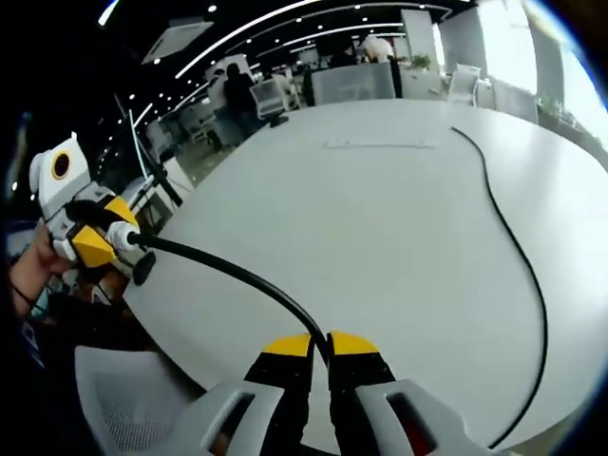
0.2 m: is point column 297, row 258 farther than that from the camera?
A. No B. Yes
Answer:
B.
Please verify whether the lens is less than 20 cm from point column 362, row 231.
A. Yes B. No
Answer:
B.
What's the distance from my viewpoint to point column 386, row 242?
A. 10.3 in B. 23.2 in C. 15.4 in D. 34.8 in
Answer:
A.
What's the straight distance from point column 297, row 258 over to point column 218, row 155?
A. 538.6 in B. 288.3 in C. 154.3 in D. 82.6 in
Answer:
C.
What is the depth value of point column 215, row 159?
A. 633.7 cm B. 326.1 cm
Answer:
B.
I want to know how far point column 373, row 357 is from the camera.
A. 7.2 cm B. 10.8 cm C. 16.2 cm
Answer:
A.
